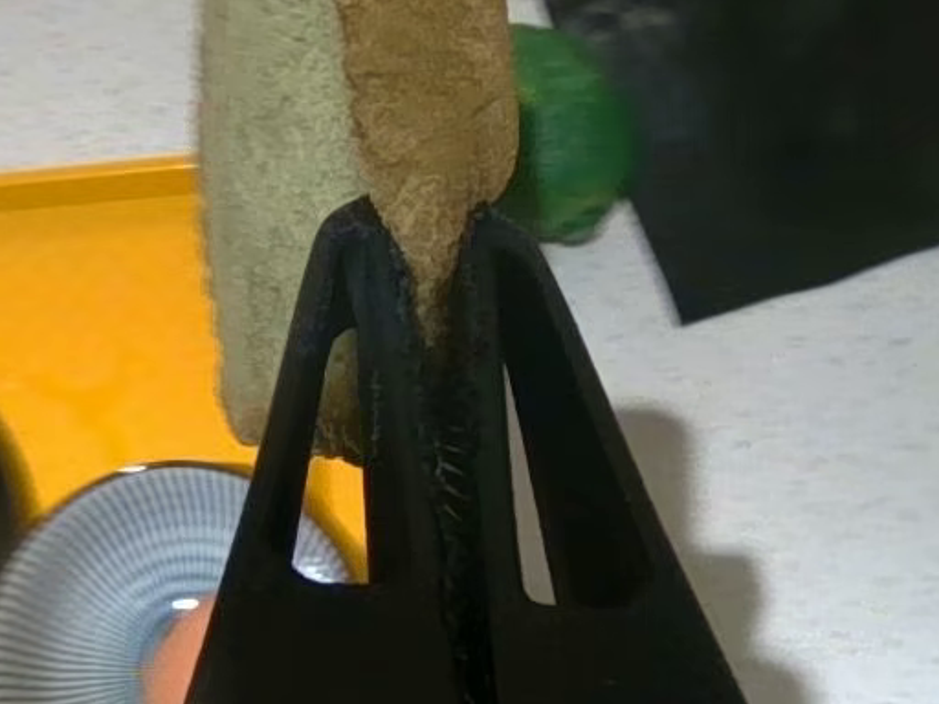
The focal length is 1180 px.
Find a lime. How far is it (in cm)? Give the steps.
Pixel: (582, 132)
Endpoints: (562, 242), (575, 37)
Size in the image = √((575 − 562)² + (242 − 37)²) = 205 px
True size ≈ 7.7 cm
Distance = focal length × true size ÷ size in the image = 1180 × 7.7 ÷ 205 = 44.3 cm
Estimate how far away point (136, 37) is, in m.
0.518
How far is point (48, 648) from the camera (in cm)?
38.2
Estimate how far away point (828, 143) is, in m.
0.483
